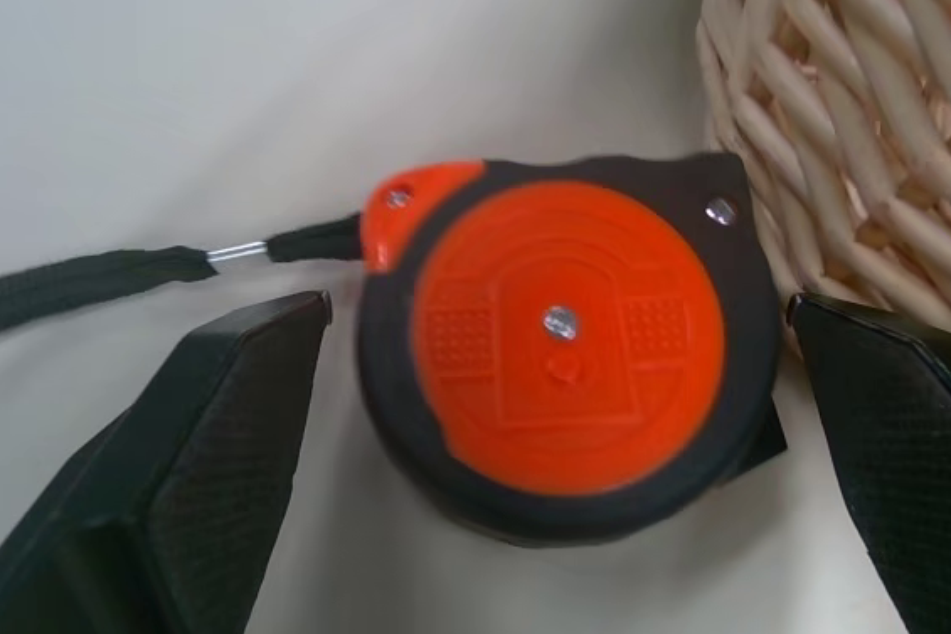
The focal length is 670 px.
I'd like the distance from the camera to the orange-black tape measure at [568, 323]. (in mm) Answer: approx. 84 millimetres
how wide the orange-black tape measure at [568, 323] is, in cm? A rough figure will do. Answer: approx. 5 centimetres
